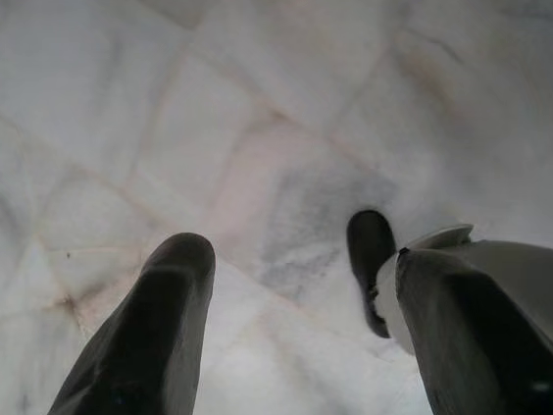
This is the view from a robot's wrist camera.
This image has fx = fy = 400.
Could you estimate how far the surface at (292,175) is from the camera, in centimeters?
63.7

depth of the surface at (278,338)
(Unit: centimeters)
65.3

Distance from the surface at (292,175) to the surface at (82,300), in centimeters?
42.9

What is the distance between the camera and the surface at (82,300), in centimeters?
69.2

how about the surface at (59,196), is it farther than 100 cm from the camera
No

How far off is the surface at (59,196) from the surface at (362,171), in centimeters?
51.9

